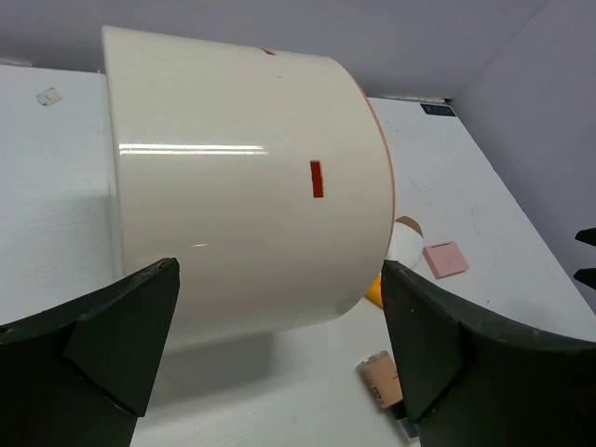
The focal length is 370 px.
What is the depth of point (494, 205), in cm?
72.9
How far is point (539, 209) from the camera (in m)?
0.782
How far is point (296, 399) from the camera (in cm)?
38.6
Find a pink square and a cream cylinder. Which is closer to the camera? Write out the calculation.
Pink square: pixel (445, 260), depth ≈ 57.7 cm
Cream cylinder: pixel (255, 174), depth ≈ 20.1 cm
Comparison: 20.1 < 57.7
Closer: cream cylinder
